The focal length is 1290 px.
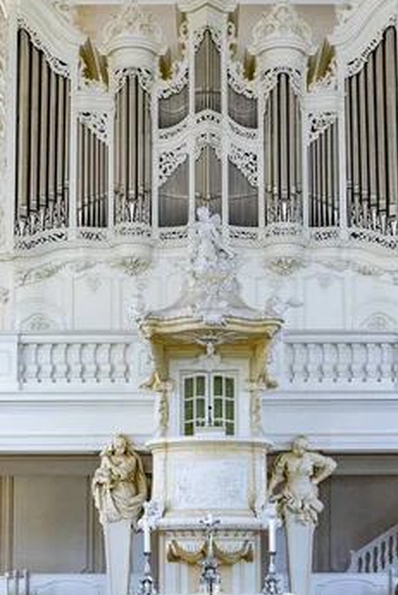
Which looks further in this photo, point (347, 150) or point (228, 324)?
point (347, 150)

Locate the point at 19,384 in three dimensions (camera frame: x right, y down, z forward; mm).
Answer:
(-1783, 866, 12876)

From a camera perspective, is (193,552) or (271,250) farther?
(271,250)

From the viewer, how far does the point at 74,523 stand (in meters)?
17.0

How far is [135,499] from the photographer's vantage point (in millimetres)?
12689

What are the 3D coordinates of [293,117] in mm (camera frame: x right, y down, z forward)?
(1105, -2098, 15051)

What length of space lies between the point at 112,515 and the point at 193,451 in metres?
2.15

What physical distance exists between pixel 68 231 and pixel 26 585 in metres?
3.96

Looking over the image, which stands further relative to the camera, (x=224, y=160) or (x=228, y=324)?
(x=224, y=160)

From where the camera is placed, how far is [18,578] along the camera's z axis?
1393cm

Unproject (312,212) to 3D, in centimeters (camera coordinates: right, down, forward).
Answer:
(130, -98, 1477)

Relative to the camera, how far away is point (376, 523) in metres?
17.2

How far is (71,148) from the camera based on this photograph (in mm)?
14918

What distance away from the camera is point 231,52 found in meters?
15.6

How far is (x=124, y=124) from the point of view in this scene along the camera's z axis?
14981 mm

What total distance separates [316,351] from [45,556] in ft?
19.2

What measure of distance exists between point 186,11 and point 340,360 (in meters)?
5.05

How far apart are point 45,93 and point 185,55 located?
1739mm

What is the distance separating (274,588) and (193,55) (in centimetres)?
734

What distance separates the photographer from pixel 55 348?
42.8 ft

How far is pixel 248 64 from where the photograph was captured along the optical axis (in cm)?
1589
